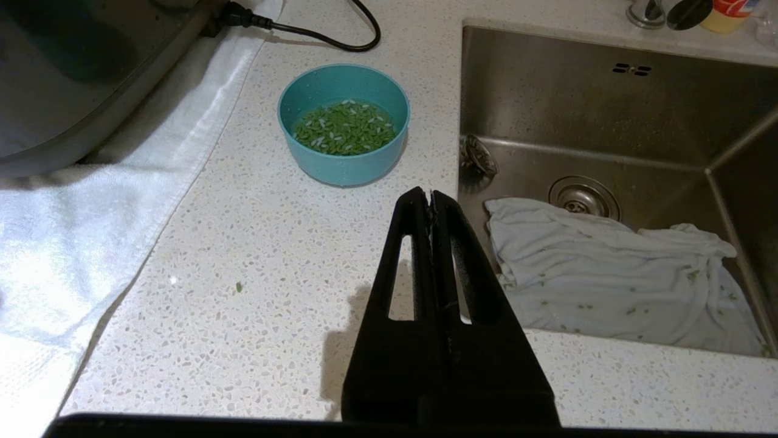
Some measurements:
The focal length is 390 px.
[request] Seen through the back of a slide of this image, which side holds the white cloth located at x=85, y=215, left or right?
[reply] right
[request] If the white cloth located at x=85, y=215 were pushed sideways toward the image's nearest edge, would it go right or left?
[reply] left
